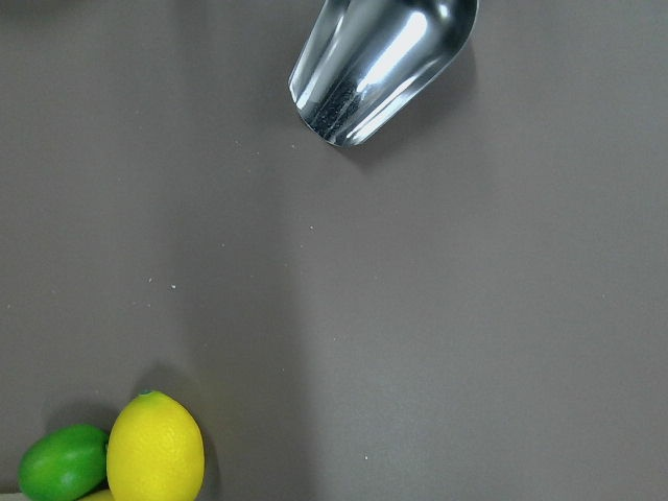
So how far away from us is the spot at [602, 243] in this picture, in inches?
14.0 in
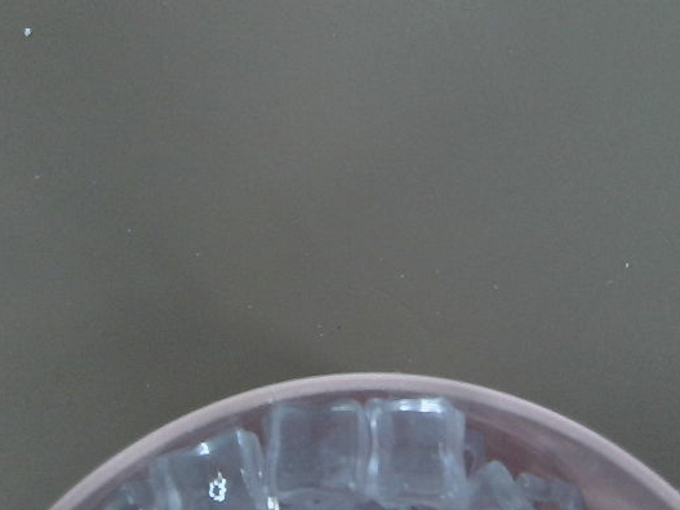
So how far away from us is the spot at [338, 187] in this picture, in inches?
9.4 in
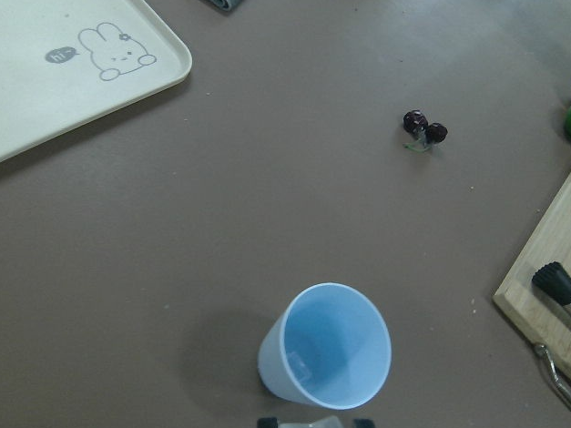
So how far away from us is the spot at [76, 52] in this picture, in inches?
15.5 in
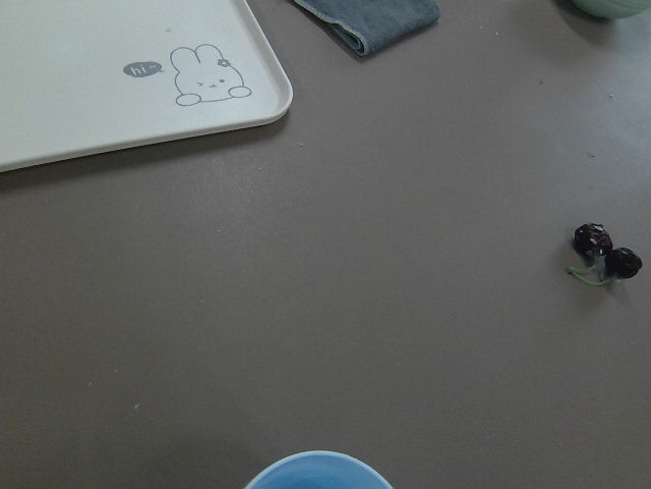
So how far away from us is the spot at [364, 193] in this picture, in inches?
14.2 in
